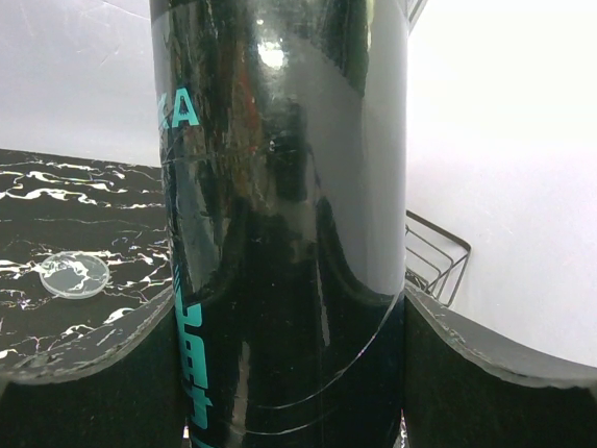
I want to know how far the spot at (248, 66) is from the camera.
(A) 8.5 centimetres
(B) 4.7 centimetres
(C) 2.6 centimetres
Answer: (A)
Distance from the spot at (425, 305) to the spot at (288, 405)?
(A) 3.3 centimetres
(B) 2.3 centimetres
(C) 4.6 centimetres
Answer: (C)
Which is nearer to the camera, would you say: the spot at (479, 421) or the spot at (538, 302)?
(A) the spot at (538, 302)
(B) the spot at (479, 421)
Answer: (B)
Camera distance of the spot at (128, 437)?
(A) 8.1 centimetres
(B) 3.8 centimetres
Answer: (A)
